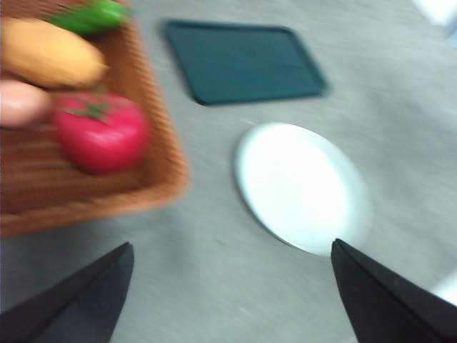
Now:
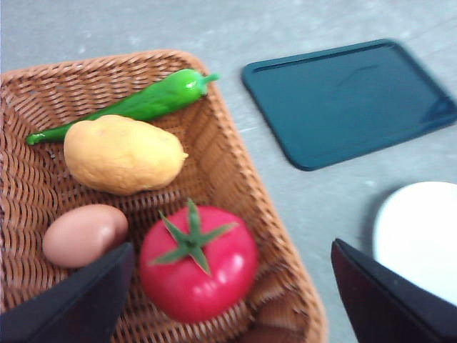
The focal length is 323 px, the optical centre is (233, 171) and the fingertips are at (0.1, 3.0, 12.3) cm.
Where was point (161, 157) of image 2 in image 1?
[81, 60]
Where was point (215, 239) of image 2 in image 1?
[116, 111]
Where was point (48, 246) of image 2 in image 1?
out of view
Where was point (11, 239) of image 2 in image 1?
out of view
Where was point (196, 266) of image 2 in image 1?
[99, 122]
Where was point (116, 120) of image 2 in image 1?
[48, 25]
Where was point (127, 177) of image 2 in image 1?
[52, 68]
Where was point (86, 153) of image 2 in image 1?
[21, 44]
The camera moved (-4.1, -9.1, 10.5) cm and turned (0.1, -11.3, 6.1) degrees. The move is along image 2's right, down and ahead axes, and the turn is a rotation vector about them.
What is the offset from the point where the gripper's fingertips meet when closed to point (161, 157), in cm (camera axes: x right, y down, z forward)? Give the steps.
Same point in image 1: (81, 60)
Lens distortion: small
With the camera's turn undone = (81, 60) rotated by (-0.1, 11.3, -6.1) degrees = (143, 81)
Disparity in y = 81 - 157 = -76 px
Pixels from centre = 81 - 171 = -90 px
Depth = (focal length * move down - pixels from centre * move ahead) / disparity = (323 * (-9.1) - (-90) * 10.5) / (-76) = (-2939.3 - (-945)) / (-76) = -1994.3 / (-76) = 26.2 cm
Right of the camera = (x - centre x) * depth / focal length = (161 - 233) * 26.2 / 323 = -5.8 cm
Down from the camera = (y - centre y) * depth / focal length = (157 - 171) * 26.2 / 323 = -1.1 cm
Offset = (right, down, depth) - fingertips = (-5.8, -1.1, 26.2) - (0.1, 3.0, 12.3) = (-5.9, -4.1, 13.9) cm
Is that point where the fingertips would close? no
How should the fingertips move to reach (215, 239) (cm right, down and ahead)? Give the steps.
Same point in image 1: (116, 111)
Lens distortion: small
With the camera's turn undone = (116, 111) rotated by (-0.1, 11.3, -6.1) degrees = (179, 123)
Disparity in y = 123 - 239 = -116 px
Pixels from centre = 123 - 171 = -48 px
Depth = (focal length * move down - pixels from centre * move ahead) / disparity = (323 * (-9.1) - (-48) * 10.5) / (-116) = (-2939.3 - (-504)) / (-116) = -2435.3 / (-116) = 21.0 cm
Right of the camera = (x - centre x) * depth / focal length = (215 - 233) * 21.0 / 323 = -1.2 cm
Down from the camera = (y - centre y) * depth / focal length = (239 - 171) * 21.0 / 323 = 4.4 cm
Offset = (right, down, depth) - fingertips = (-1.2, 4.4, 21.0) - (0.1, 3.0, 12.3) = (-1.3, 1.4, 8.7) cm
Is that point where the fingertips would close? no
